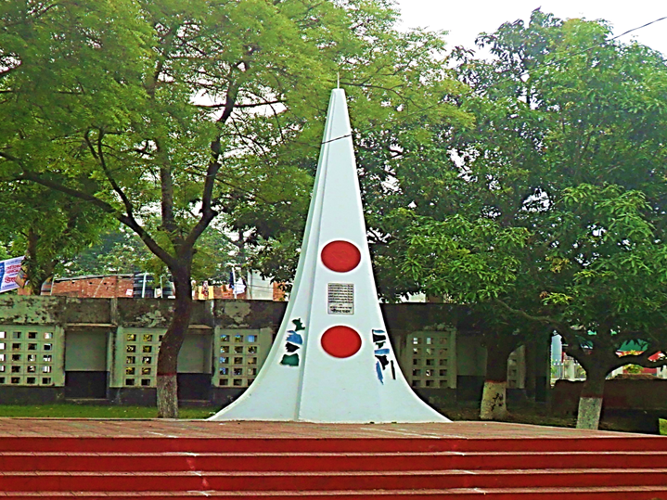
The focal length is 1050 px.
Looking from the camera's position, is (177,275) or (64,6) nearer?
(64,6)

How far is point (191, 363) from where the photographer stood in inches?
845

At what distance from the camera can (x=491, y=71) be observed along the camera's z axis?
20243 mm

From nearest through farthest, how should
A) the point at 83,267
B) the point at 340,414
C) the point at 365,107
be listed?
the point at 340,414
the point at 365,107
the point at 83,267

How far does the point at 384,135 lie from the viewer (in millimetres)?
19512

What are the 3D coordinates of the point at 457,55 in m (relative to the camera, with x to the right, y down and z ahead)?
(2.46, -3.86, 20.84)

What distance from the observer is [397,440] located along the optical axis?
9.34 meters

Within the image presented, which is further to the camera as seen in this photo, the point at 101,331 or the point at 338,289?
the point at 101,331

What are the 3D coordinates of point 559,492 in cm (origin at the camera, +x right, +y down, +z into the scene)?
(188, 201, 877)

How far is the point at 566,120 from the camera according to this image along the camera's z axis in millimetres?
17700

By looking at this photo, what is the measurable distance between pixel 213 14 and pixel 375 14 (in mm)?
3234

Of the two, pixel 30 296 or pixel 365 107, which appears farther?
pixel 30 296

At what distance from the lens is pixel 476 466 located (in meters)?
9.13

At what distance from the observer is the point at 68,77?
45.0ft

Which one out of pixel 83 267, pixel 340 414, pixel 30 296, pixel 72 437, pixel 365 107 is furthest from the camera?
pixel 83 267

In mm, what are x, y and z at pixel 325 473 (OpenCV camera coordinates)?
(-69, 1833, 8583)

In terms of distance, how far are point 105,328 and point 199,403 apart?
7.92ft

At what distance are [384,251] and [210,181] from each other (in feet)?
13.0

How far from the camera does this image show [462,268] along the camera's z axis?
16.2 meters

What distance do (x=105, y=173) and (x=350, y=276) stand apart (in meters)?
5.04

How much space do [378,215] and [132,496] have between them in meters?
12.0

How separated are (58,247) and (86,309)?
163 cm

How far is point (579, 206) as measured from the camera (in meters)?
16.4
